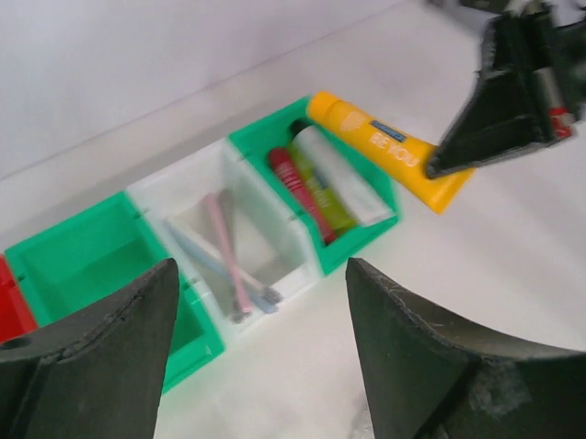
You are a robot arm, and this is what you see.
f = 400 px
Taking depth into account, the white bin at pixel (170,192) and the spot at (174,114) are 17.3 cm apart.
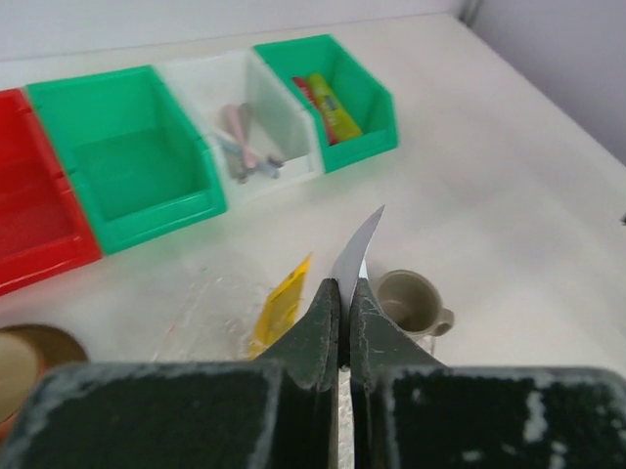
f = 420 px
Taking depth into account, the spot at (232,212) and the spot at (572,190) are 49.6 cm apart.
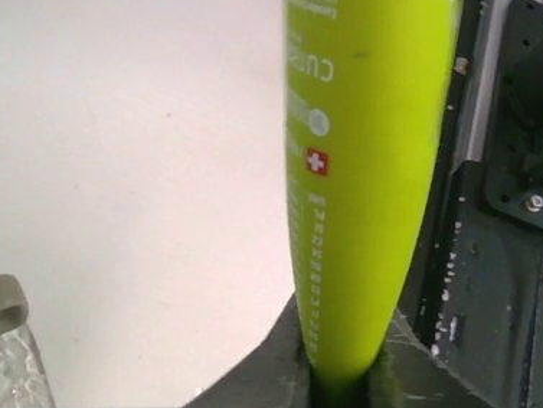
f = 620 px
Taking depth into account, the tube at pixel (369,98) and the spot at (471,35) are 42.5 cm apart.
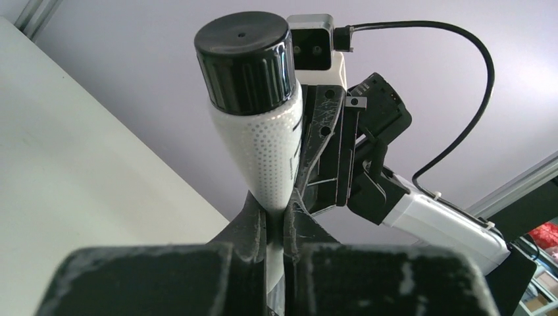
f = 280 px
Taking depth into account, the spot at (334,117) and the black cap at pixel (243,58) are 16.4 cm apart.
